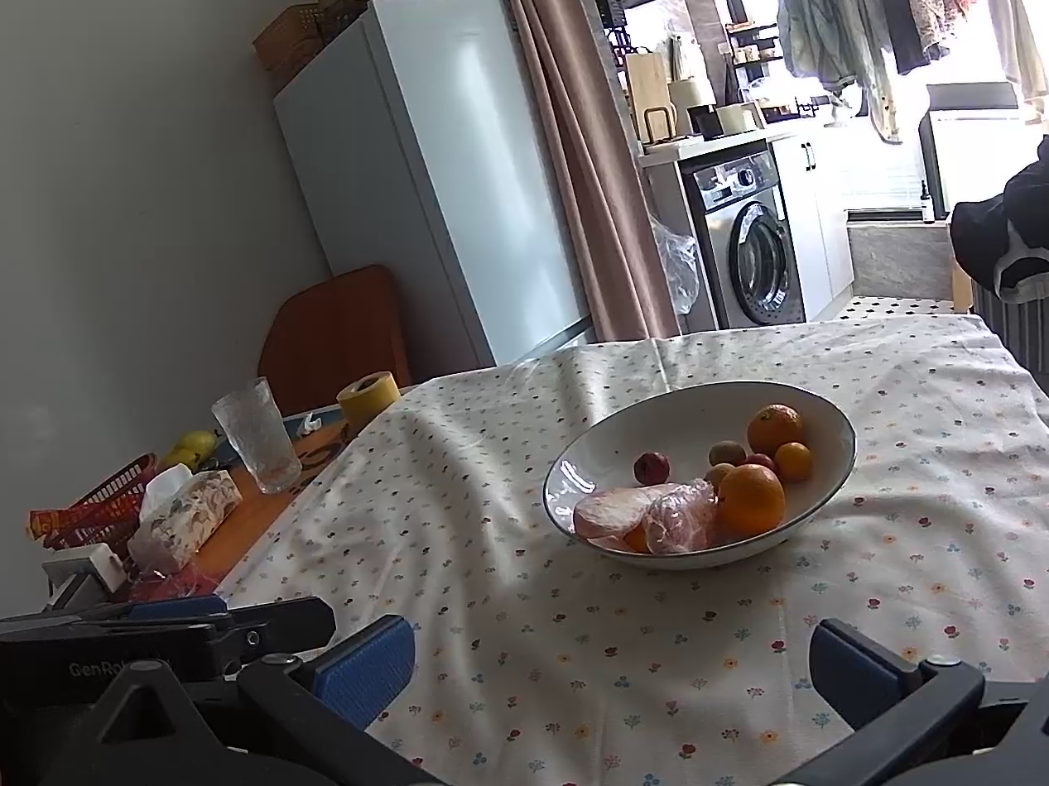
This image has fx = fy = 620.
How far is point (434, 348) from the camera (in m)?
1.34
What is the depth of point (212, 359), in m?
1.26
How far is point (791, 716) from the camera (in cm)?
25.4
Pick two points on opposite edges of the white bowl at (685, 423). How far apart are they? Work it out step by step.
Physical size: about 19.8 cm
Edge pixels: (552, 518), (854, 434)
Apparent size = sqrt((854 - 552)^2 + (518 - 434)^2) = 313 px
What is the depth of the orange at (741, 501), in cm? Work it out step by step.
Physical size: about 3.9 cm
Edge pixels: (717, 508), (783, 491)
Apparent size = sqrt((783 - 717)^2 + (508 - 491)^2) = 68 px
Depth = focal length * physical size / apparent size = 620 * 3.9 / 68 = 35.6 cm
